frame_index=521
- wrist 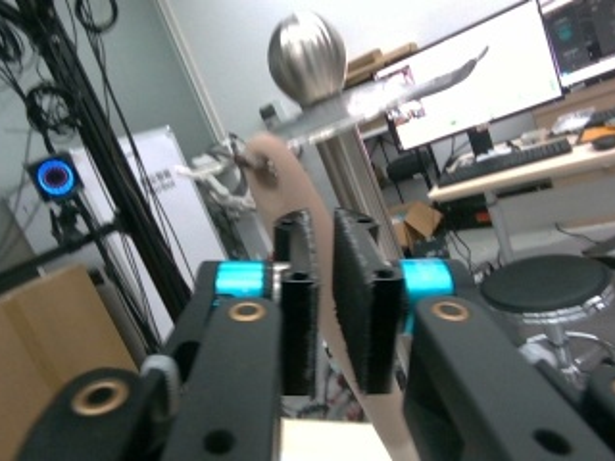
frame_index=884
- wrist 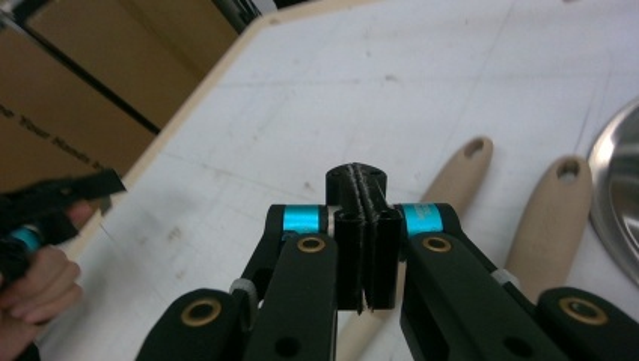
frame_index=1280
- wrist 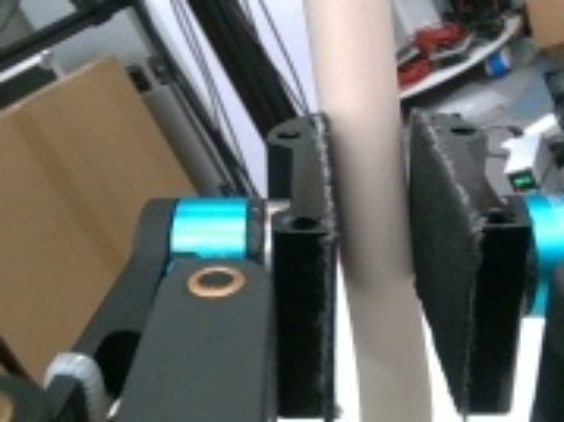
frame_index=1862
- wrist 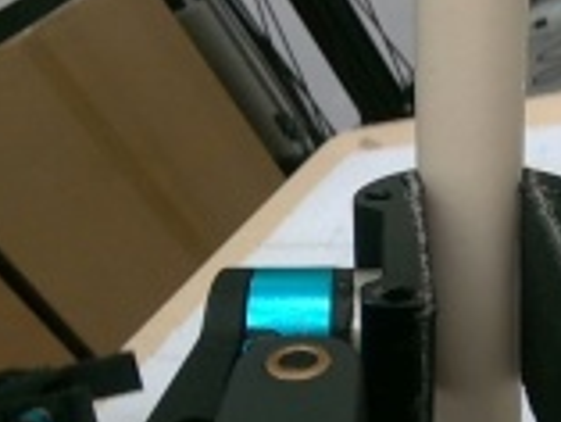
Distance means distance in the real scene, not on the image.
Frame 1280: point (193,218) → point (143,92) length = 234 centimetres.
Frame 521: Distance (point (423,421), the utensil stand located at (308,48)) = 14 centimetres.
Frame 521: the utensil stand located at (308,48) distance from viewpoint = 16 centimetres.
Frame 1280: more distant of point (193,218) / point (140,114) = Point (140,114).
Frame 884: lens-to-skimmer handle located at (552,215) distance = 14 centimetres.
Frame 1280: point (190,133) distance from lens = 232 centimetres.
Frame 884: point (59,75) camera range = 148 centimetres.
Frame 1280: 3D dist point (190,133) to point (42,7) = 82 centimetres.
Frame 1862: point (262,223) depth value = 74 centimetres.
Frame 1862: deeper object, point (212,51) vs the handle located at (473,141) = Point (212,51).
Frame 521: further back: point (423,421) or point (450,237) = Point (450,237).
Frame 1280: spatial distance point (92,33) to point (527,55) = 171 centimetres.
